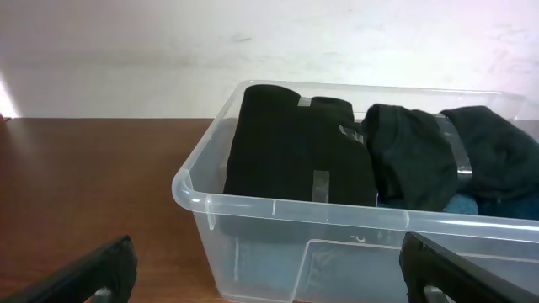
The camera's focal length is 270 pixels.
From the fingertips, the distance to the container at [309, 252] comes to 12.5 cm.
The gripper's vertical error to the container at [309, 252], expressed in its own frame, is 8.8 cm down.
